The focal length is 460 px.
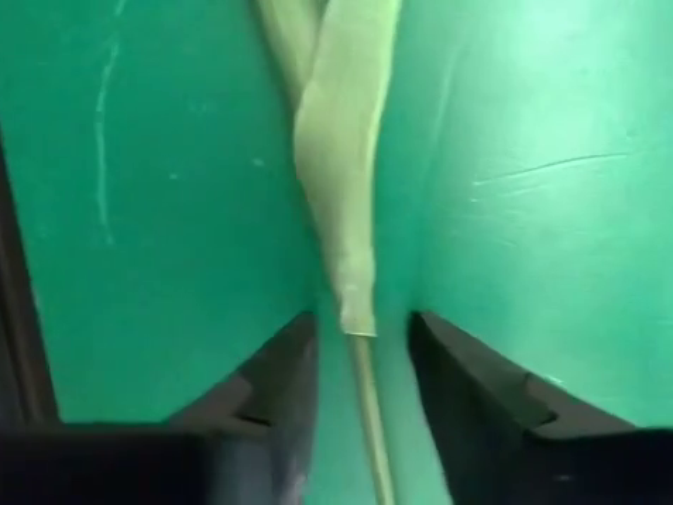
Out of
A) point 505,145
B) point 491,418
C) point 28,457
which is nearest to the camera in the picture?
point 28,457

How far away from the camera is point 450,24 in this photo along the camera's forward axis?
84 millimetres

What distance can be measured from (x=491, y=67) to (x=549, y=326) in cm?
5.4

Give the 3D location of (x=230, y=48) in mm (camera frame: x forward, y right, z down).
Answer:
(87, -20, -39)

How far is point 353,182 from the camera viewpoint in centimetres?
8.8

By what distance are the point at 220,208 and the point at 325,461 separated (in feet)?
0.21

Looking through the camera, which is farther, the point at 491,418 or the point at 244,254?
the point at 244,254

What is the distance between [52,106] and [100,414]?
0.07 meters

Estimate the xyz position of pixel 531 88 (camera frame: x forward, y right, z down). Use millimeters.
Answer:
(88, 37, -31)

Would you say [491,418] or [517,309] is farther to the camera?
[517,309]

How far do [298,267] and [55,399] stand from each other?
7.0cm

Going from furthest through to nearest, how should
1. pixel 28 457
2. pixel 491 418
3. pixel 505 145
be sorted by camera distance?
pixel 505 145
pixel 491 418
pixel 28 457

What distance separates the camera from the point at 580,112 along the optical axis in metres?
0.09

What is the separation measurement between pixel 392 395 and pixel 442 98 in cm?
6.2

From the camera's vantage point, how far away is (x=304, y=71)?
8.4 cm

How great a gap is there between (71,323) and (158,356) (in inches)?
0.85

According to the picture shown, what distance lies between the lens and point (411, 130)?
0.09 meters

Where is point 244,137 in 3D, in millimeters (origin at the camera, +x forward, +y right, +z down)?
(90, -18, -23)

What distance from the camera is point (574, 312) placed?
0.10 metres

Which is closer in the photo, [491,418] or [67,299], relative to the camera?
[491,418]

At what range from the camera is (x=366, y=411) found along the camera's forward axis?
0.329ft

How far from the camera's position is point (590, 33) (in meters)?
0.09

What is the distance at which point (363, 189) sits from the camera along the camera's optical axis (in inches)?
3.48
